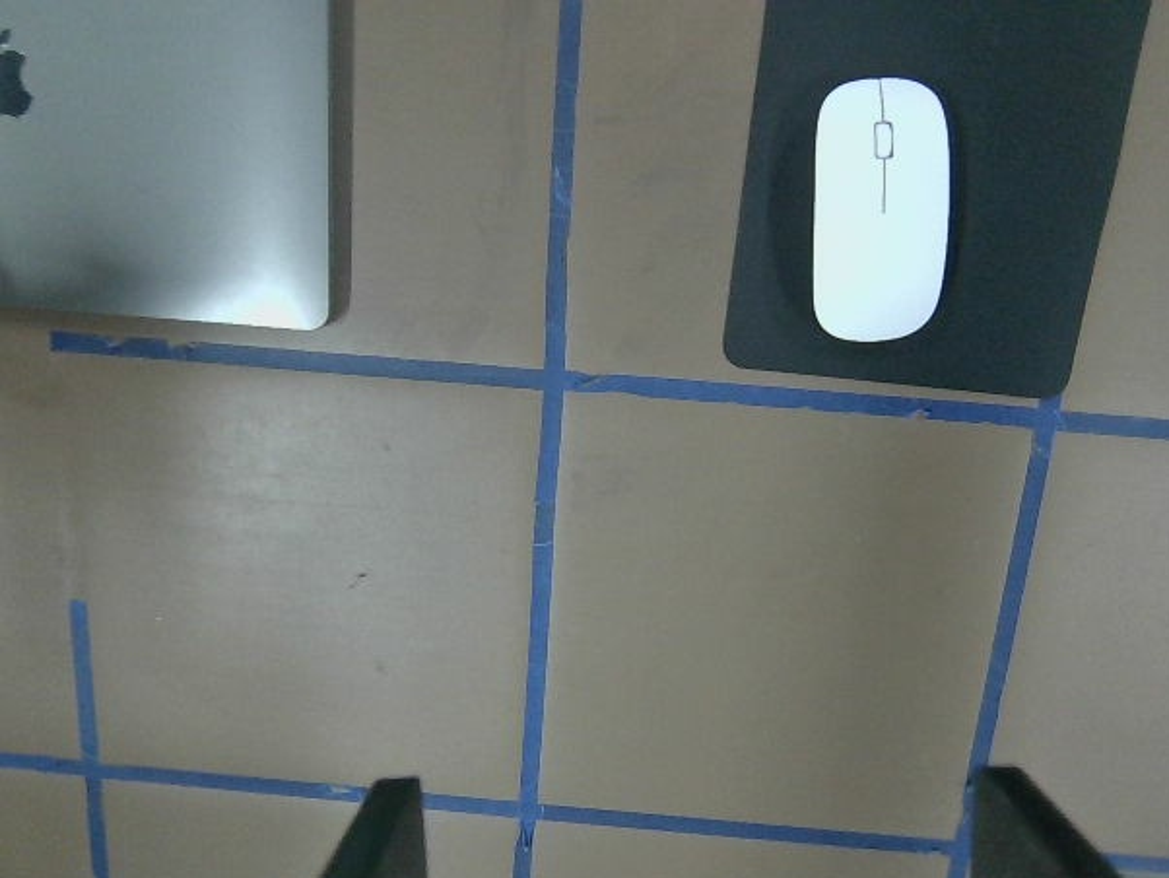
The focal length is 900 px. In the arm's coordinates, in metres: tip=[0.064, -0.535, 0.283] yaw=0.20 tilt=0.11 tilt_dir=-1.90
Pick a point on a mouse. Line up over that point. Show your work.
Mouse: at (882, 127)
Spot straight below the gripper: (682, 475)
Offset right in the image ≈ 0.085 m
Offset up in the image ≈ 0.158 m
Image right, in the arm's axes = (cos(yaw), sin(yaw)) = (cos(0.20), sin(0.20)) = (0.980, 0.199)
Image up, in the arm's axes = (-sin(yaw), cos(yaw)) = (-0.199, 0.980)
Move = offset right × image right + offset up × image up = 0.085 × (0.980, 0.199) + 0.158 × (-0.199, 0.980) = (0.052, 0.172) m
New position = tip + move = (0.064, -0.535) + (0.052, 0.172) = (0.116, -0.363) m
Distance to move = √(0.052² + 0.172²) = 0.180 m
Lined up already (within 0.02 m)? 0.180 ≥ 0.02, so no
